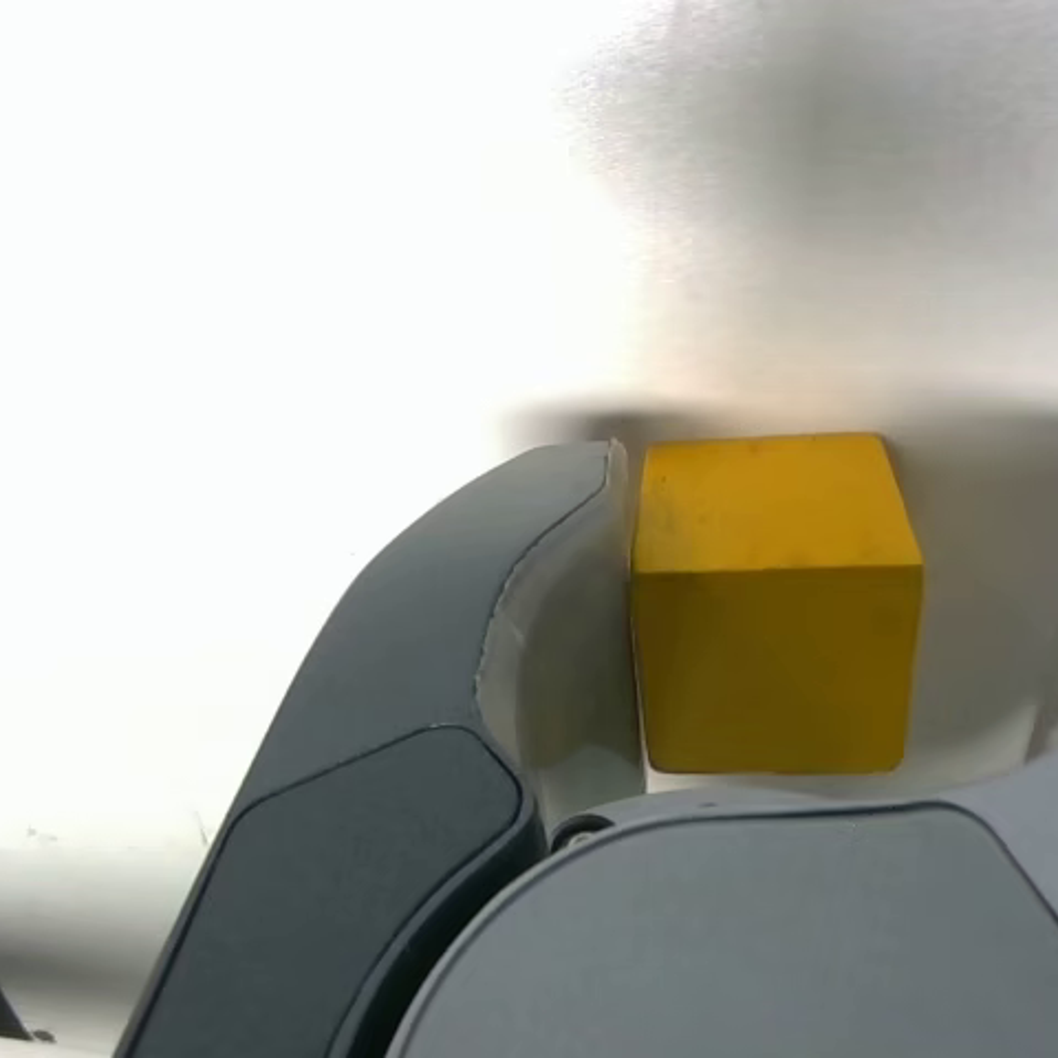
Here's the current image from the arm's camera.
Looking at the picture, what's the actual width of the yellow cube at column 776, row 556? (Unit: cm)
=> 3.8 cm
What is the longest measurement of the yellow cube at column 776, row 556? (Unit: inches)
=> 2.1 in
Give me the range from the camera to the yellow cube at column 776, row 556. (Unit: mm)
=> 115 mm
